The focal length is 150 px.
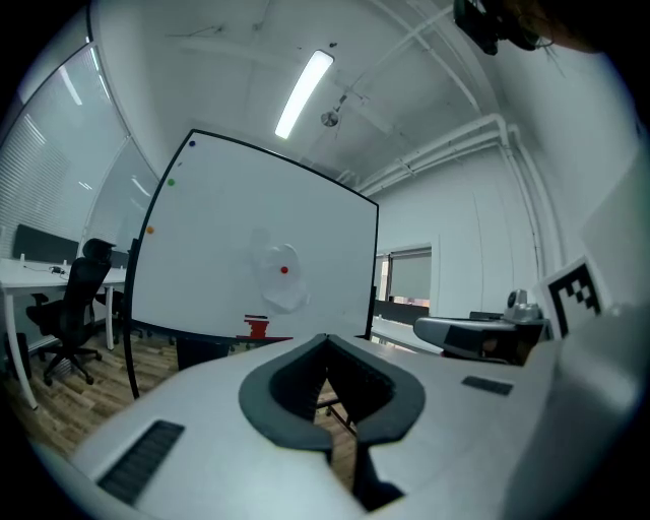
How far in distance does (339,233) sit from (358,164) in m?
2.634

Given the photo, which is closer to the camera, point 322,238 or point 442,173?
point 322,238

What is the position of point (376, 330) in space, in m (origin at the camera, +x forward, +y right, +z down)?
(1.657, 0.597, 0.834)

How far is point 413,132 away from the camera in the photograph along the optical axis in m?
1.815

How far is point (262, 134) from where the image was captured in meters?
2.213

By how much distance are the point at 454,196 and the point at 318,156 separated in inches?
95.47

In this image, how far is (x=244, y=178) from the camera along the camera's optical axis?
1.955ft

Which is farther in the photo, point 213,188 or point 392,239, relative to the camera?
point 392,239

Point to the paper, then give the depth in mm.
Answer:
[281, 279], 656 mm

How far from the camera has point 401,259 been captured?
6.847 ft

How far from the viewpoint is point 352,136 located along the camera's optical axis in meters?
2.184

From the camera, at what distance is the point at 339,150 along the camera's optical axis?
97.93 inches

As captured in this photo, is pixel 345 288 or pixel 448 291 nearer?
pixel 345 288

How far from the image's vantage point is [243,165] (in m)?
0.593

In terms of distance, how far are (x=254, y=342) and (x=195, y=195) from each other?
0.666 meters

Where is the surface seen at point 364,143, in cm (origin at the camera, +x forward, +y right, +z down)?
(227.0, 67.8, -203.9)

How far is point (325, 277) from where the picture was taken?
30.18 inches

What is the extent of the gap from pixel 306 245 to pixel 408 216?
1.956 metres
